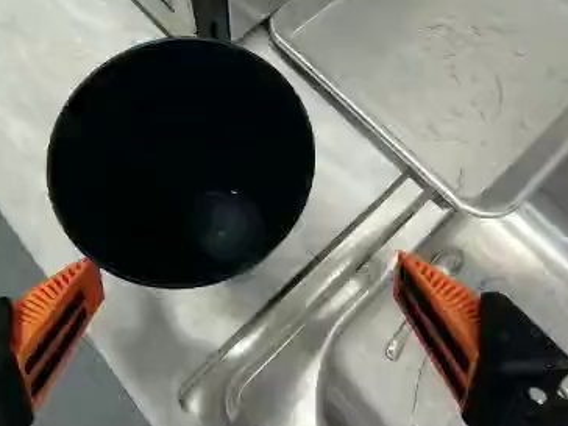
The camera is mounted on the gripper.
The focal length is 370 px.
Operator: How far does the tray located at (472,46) sit from pixel (42,409)? No need to be exact. Don't use digits.
Robot: One hundred twenty-two centimetres.
Operator: Kindly provide the distance between pixel (395,325) and pixel (24,306). No need to be exact. Don't use digits.
Robot: Forty-four centimetres.
Operator: What's nearer the camera in this picture, pixel (528,116) or pixel (395,325)?
Robot: Pixel (528,116).
Operator: I need the actual distance from pixel (528,116) to pixel (423,25), not the on-screen one. No need to be exact. Don't use digits.
Robot: Twelve centimetres.
Operator: From the camera's point of view, is the tray located at (472,46) more than 20 centimetres away?
Robot: Yes.
Operator: which of pixel (548,216) and pixel (24,306) does the camera see from farther away
Robot: Pixel (548,216).
Operator: How far would I have to move to get from pixel (548,216) to pixel (404,276) in a straight line? No need to be exact. Don't use digits.
Robot: Forty-one centimetres.
Operator: Of pixel (42,409) and pixel (423,25), which lies nearer to the camera?
Robot: Pixel (423,25).
